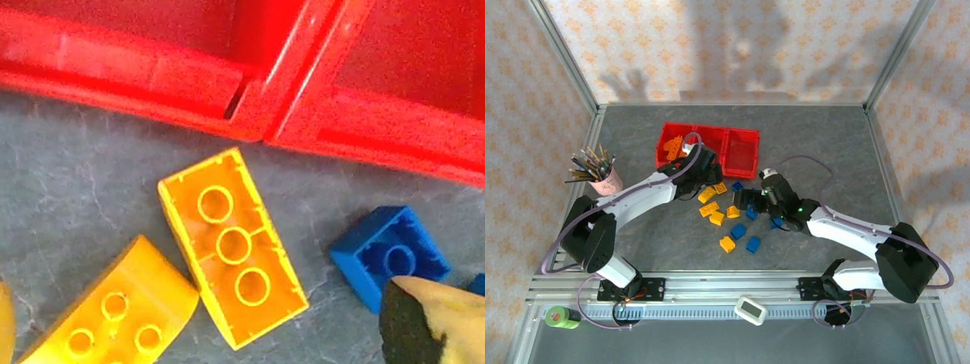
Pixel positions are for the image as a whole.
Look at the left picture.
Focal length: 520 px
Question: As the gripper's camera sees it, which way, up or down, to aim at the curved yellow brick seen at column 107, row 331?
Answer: down

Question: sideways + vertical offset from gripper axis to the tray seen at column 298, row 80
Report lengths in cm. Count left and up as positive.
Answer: -3.4, 0.8

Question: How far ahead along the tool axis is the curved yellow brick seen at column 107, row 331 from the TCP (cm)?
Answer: 5.4

